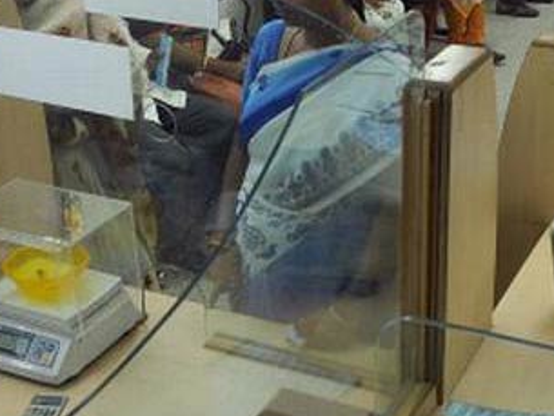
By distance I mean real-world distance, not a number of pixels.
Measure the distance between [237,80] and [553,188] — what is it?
4.54 ft

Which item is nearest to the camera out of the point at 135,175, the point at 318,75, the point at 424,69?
the point at 424,69

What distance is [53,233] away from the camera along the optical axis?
222 centimetres

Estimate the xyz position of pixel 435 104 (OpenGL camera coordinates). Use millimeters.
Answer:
(227, 149, -1723)

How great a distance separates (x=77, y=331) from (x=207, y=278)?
0.27m

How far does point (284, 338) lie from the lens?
6.61ft

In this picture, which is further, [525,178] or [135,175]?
[135,175]

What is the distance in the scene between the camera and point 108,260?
2215mm

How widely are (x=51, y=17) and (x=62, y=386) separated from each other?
95 cm

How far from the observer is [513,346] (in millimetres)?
2010

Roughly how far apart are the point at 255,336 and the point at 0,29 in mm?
785

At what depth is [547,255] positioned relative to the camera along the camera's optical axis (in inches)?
92.5

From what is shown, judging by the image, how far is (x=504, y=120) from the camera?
241cm

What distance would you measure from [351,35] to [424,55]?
0.39 metres

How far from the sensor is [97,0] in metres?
2.65

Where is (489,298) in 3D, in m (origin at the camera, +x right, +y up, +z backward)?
(0.36, -0.16, -2.06)

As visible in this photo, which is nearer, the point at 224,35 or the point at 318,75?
the point at 318,75

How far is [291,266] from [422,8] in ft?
12.3

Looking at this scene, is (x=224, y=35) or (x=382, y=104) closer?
(x=382, y=104)

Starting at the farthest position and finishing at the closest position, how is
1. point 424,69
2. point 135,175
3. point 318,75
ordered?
1. point 135,175
2. point 318,75
3. point 424,69

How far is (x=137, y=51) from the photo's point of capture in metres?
2.66

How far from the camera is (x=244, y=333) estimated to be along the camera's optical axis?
211cm

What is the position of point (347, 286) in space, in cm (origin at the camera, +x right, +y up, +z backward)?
(12, -13, -195)
